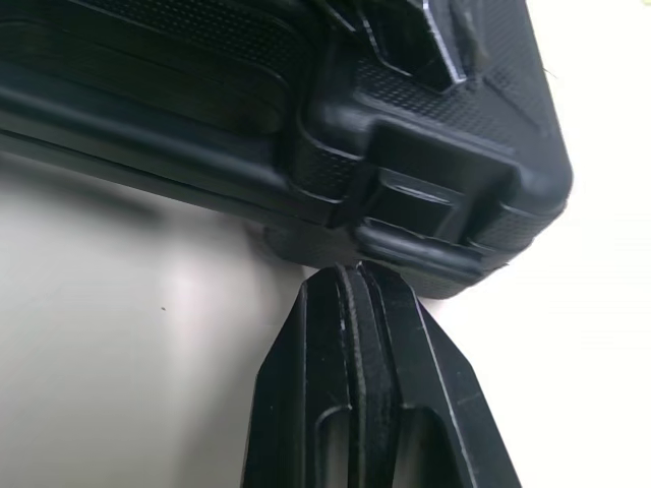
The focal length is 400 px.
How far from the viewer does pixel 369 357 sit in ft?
0.20

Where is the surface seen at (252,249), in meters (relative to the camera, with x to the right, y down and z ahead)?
(-0.020, 0.001, 0.108)

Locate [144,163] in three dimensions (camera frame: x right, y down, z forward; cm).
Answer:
(-3.6, -1.7, 7.8)

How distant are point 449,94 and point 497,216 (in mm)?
25

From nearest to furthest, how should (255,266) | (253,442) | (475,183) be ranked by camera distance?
(253,442) < (475,183) < (255,266)

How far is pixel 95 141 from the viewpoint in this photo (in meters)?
0.07

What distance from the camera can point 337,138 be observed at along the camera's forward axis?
6.7 centimetres

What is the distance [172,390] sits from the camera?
0.09 m

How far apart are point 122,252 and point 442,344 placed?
0.255 feet

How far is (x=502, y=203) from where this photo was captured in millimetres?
76

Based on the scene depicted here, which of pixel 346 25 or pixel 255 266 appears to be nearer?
pixel 346 25

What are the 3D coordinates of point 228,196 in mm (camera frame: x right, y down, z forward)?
(-21, -11, 84)

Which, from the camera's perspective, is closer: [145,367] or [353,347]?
[353,347]

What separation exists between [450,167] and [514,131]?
0.051ft

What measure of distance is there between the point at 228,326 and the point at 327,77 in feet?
0.20

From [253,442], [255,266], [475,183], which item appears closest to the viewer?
[253,442]

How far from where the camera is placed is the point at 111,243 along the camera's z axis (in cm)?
9.7

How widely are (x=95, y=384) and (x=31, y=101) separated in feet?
0.19

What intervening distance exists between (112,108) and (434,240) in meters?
0.07

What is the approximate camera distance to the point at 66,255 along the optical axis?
93 millimetres

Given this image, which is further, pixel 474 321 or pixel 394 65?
pixel 474 321

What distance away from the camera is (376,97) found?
2.62 inches

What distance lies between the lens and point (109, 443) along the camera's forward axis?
7.8 centimetres
